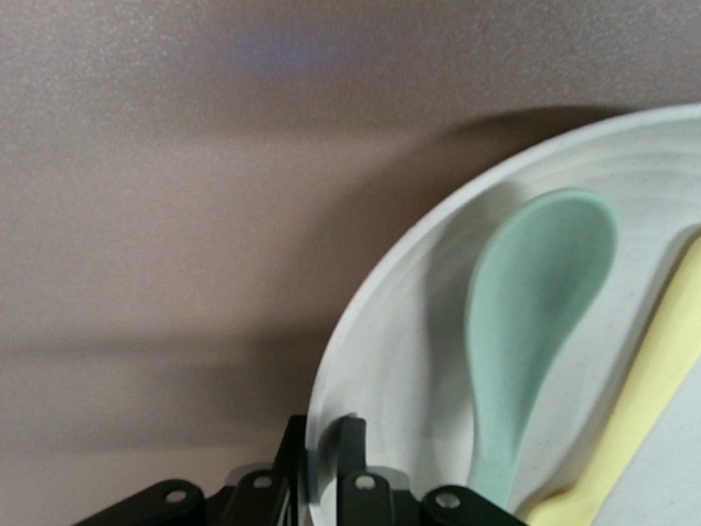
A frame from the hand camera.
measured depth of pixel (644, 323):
6.0 in
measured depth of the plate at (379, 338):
5.7 in
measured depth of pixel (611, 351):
6.2 in
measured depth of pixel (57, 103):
4.8 in
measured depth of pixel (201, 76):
4.8 in
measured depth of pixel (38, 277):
5.5 in
